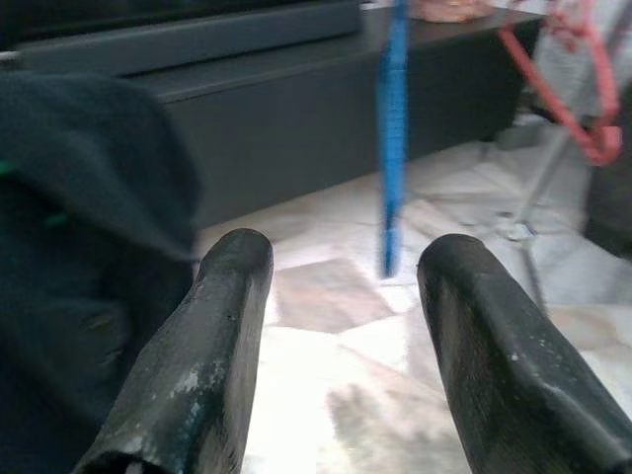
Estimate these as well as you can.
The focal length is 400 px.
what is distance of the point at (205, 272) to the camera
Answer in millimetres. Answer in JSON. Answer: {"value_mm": 75}
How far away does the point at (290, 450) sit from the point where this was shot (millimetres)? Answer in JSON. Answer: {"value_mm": 755}
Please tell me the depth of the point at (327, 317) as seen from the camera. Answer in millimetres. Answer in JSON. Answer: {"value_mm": 990}
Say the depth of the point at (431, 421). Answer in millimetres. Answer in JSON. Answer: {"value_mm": 788}
